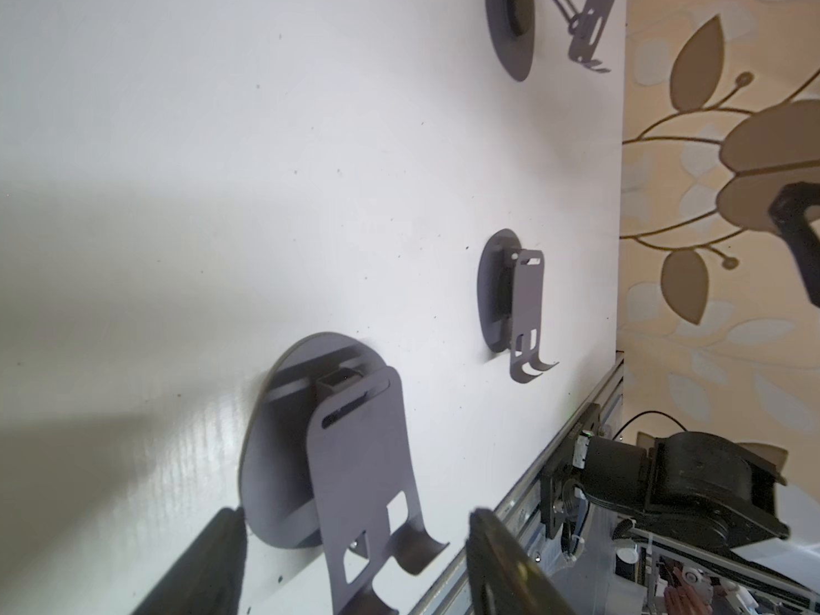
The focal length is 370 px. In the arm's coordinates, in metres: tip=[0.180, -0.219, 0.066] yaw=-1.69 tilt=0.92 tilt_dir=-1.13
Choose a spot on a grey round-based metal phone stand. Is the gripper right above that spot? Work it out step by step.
Grey round-based metal phone stand: at (509, 268)
Where the gripper would land: (240, 465)
Offset right in the picture ≈ 0.201 m
Offset up in the picture ≈ 0.077 m
Picture right, in the arm's axes = (cos(yaw), sin(yaw)) = (cos(-1.69), sin(-1.69)) = (-0.119, -0.993)
Picture up, in the arm's axes = (-sin(yaw), cos(yaw)) = (0.993, -0.119)
Move = offset right × picture right + offset up × picture up = 0.201 × (-0.119, -0.993) + 0.077 × (0.993, -0.119) = (0.053, -0.209) m
New position = tip + move = (0.180, -0.219) + (0.053, -0.209) = (0.233, -0.428) m
Length of the move = √(0.053² + (-0.209)²) = 0.216 m
Lined up (within 0.02 m)? 0.216 ≥ 0.02, so no
